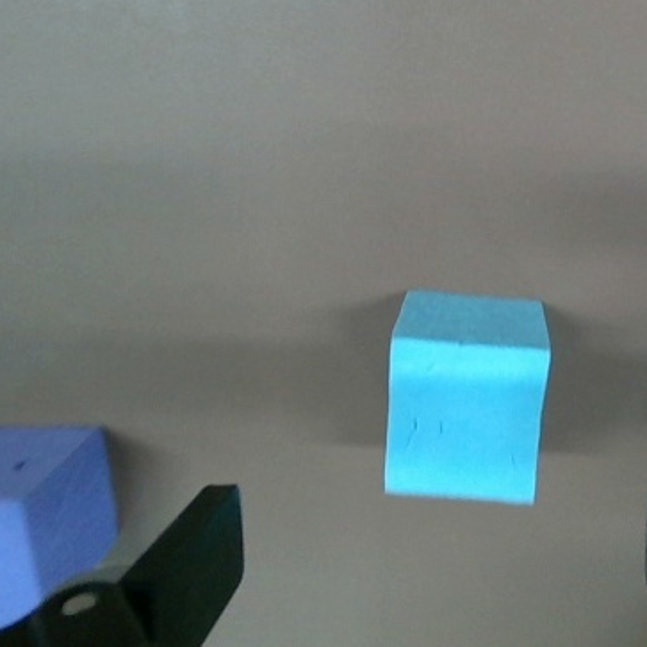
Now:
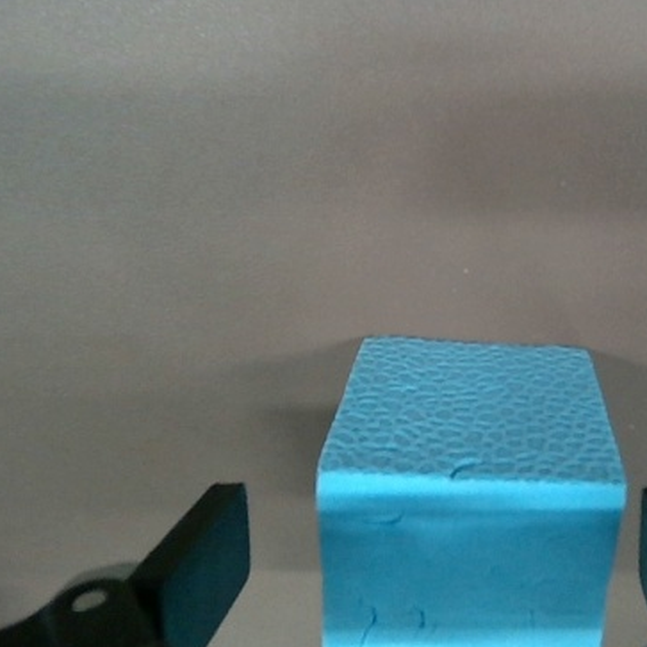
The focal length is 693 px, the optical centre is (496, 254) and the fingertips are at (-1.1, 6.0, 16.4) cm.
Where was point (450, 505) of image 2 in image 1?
[459, 360]
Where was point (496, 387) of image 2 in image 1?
[485, 313]
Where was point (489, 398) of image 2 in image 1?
[481, 317]
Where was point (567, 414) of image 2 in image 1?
[524, 326]
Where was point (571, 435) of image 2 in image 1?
[524, 333]
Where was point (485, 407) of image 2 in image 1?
[478, 320]
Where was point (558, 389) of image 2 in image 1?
[520, 316]
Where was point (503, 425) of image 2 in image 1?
[487, 327]
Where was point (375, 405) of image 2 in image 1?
[418, 316]
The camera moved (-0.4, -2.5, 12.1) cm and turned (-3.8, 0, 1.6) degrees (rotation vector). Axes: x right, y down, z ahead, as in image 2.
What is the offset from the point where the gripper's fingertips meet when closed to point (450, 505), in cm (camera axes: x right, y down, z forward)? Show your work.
Match in image 1: (459, 360)
Lens distortion: small
With the camera's turn undone = (459, 360) rotated by (3.8, 0, -1.6) degrees = (462, 314)
Shift in y = 314 - 505 = -191 px
Pixels from centre = 314 - 254 = 60 px
Depth = (focal length * move down - pixels from centre * move ahead) / shift = (693 * (-2.5) - 60 * 12.1) / (-191) = (-1732.5 - 726) / (-191) = -2458.5 / (-191) = 12.9 cm
Right of the camera = (x - centre x) * depth / focal length = (450 - 496) * 12.9 / 693 = -0.9 cm
Down from the camera = (y - centre y) * depth / focal length = (505 - 254) * 12.9 / 693 = 4.7 cm
From the fingertips = (right, down, depth) - fingertips = (-0.9, 4.7, 12.9) - (-1.1, 6.0, 16.4) = (0.2, -1.3, -3.5) cm
Would closing now pinch that exact spot? maybe
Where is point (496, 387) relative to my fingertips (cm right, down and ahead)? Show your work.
Match in image 1: (485, 313)
Lens distortion: small
With the camera's turn undone = (485, 313) rotated by (3.8, 0, -1.6) degrees = (486, 267)
Shift in y = 267 - 387 = -120 px
Pixels from centre = 267 - 254 = 13 px
Depth = (focal length * move down - pixels from centre * move ahead) / shift = (693 * (-2.5) - 13 * 12.1) / (-120) = (-1732.5 - 157.3) / (-120) = -1889.8 / (-120) = 15.7 cm
Right of the camera = (x - centre x) * depth / focal length = (496 - 496) * 15.7 / 693 = 0.0 cm
Down from the camera = (y - centre y) * depth / focal length = (387 - 254) * 15.7 / 693 = 3.0 cm
From the fingertips = (right, down, depth) - fingertips = (0.0, 3.0, 15.7) - (-1.1, 6.0, 16.4) = (1.1, -3.0, -0.7) cm
Would closing now pinch that exact spot? no
